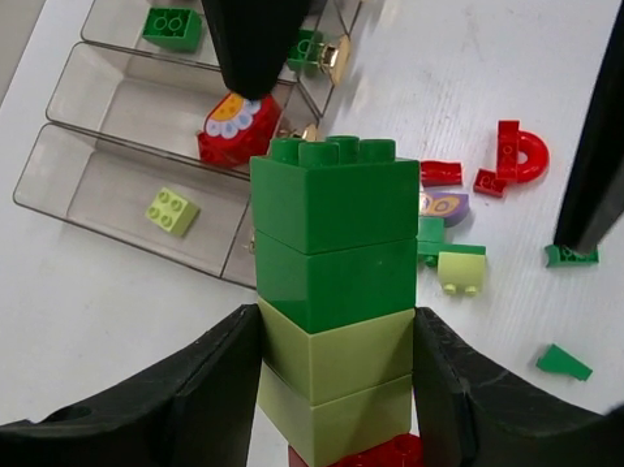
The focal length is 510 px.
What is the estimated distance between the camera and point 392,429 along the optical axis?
0.135 meters

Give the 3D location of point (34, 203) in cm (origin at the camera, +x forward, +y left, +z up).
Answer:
(47.9, 24.8, 2.6)

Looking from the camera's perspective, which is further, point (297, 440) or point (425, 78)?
point (425, 78)

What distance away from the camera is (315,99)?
0.435m

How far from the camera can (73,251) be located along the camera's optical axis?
0.506m

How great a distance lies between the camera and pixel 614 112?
6.4cm

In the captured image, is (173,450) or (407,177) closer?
(173,450)

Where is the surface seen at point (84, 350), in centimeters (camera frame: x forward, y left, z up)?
(47.6, 20.7, -10.7)

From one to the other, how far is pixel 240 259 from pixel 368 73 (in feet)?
0.645

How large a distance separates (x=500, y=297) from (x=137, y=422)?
13.66 inches

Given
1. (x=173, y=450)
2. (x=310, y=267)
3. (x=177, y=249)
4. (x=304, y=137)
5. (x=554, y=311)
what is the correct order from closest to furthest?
(x=173, y=450)
(x=310, y=267)
(x=554, y=311)
(x=304, y=137)
(x=177, y=249)

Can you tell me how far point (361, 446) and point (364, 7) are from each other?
1.411 ft

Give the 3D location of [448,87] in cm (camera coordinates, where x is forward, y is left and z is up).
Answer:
(42.6, -11.5, 12.2)

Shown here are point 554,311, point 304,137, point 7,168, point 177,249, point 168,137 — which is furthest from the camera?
point 7,168

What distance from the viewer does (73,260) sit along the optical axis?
503mm

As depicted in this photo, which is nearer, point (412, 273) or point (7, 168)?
point (412, 273)

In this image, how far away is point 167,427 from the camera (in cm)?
7.6

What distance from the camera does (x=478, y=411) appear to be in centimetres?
7.0

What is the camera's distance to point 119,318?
0.472m

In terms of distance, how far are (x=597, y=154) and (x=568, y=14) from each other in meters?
0.416

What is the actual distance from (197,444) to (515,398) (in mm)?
54

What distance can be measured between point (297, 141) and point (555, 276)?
1.006 feet

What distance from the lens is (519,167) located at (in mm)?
378
